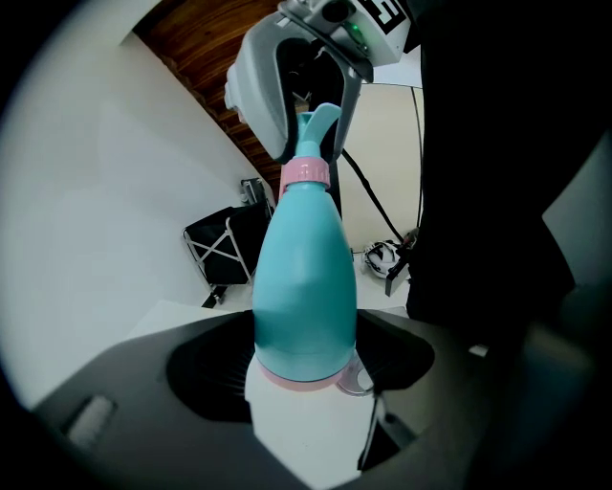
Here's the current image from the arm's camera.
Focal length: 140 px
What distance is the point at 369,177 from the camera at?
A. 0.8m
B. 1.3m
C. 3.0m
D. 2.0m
B

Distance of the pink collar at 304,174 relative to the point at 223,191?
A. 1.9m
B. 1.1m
A

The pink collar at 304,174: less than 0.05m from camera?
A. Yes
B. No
B

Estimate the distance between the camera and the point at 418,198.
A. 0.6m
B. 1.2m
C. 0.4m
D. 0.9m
B

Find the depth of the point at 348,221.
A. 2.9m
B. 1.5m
B

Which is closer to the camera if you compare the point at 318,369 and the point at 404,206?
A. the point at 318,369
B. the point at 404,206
A

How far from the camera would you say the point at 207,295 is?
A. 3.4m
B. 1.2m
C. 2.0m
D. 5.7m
B

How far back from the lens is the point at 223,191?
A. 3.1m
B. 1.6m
B

